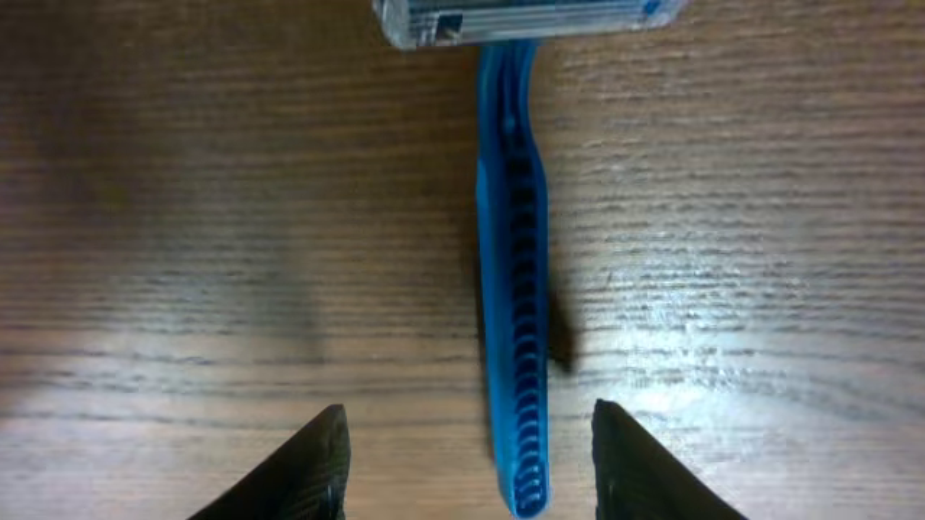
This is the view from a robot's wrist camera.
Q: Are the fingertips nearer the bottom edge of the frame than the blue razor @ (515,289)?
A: Yes.
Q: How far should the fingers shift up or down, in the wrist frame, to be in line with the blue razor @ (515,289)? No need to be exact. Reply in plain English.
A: 27 mm up in the tool frame.
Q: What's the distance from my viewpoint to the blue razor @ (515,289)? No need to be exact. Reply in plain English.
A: 92 mm from the camera.
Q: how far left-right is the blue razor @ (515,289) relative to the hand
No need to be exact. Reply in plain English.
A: 11 mm right.
